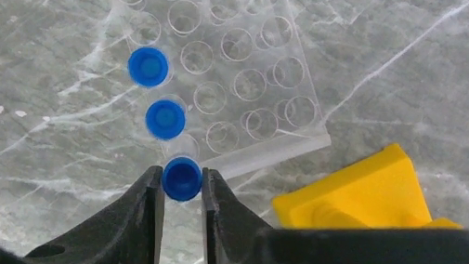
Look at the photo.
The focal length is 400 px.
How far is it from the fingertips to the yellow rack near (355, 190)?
Close to 11 centimeters.
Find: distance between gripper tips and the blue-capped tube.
Approximately 1 centimeter.
